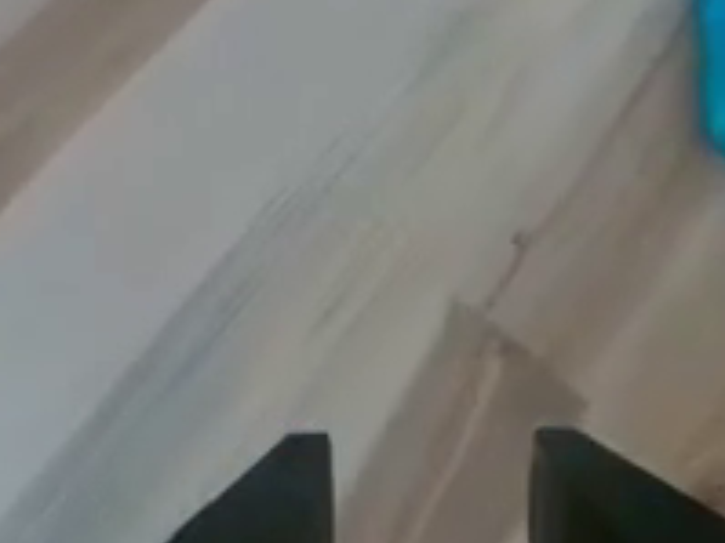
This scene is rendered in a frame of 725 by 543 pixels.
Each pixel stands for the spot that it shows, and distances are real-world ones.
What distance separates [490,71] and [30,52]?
0.113 metres

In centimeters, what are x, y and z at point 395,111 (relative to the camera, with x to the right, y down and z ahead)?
(0.8, -3.9, 29.0)

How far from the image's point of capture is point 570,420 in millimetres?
274

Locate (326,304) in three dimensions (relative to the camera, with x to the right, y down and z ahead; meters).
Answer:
(-0.008, 0.007, 0.268)

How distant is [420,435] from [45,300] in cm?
8.7

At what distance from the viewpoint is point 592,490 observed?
0.303 feet

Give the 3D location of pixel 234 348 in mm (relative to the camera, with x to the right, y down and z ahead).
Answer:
(-28, 17, 259)

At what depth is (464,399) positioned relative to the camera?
26.9 cm

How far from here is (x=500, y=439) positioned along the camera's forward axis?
10.56 inches

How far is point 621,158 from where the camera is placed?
0.992 ft

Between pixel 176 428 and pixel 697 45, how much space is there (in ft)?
0.576

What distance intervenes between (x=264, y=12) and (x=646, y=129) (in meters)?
0.103

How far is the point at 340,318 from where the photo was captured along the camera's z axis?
0.268m

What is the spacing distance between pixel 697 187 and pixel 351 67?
0.309 ft

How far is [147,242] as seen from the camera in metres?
0.262

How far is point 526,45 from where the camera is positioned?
0.306 m

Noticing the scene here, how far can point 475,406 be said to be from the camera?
0.269 meters

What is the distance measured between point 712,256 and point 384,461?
103 mm
